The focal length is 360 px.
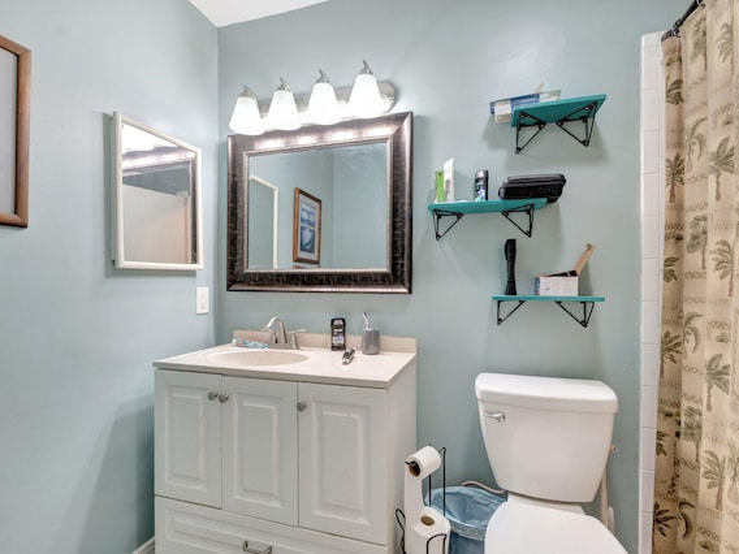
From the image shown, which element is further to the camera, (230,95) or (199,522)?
(230,95)

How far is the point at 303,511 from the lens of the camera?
1193mm

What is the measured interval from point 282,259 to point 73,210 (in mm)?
793

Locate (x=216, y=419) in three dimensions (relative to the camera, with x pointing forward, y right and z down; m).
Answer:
(1.29, -0.55, 0.51)

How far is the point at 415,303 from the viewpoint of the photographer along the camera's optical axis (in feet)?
5.11

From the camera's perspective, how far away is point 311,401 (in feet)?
3.91

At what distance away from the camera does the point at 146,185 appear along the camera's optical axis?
1.47 metres

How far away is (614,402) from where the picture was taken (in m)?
1.14

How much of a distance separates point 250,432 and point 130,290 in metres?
0.74

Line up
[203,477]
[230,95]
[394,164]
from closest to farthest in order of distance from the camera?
1. [203,477]
2. [394,164]
3. [230,95]

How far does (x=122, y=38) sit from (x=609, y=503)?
8.42 feet

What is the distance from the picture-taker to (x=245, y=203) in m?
1.81

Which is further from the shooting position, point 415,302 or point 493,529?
point 415,302

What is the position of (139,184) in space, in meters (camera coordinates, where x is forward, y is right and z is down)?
(1.44, -0.92, -0.37)

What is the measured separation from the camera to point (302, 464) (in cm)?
120

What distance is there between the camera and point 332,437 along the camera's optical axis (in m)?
1.17

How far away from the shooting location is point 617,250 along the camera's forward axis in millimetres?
1335

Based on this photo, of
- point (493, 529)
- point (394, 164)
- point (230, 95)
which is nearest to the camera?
point (493, 529)

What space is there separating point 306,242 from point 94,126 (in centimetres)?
88

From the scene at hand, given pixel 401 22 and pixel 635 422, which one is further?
pixel 401 22

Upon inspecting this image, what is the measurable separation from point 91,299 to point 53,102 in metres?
0.66

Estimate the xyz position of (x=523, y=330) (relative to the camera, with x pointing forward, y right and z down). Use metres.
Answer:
(1.43, 0.62, 0.22)

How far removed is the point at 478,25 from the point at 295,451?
180 cm
